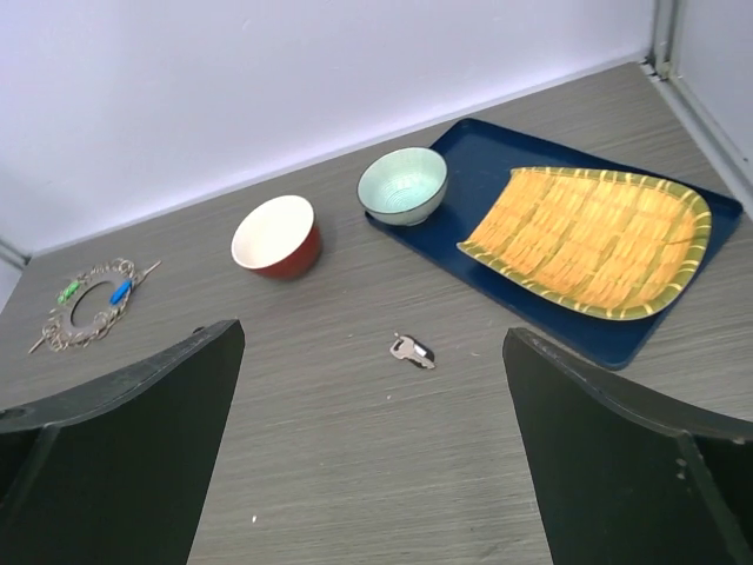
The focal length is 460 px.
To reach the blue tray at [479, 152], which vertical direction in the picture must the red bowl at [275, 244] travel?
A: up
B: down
A
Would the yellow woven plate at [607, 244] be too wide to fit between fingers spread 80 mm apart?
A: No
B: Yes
B
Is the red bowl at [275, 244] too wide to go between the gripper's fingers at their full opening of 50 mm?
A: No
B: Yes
B
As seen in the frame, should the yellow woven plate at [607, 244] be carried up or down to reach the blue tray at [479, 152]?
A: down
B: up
B
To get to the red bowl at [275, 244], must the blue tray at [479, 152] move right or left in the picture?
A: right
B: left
B
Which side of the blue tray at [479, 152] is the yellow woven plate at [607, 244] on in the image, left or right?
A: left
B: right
B
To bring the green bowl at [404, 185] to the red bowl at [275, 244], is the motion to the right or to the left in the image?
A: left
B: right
A
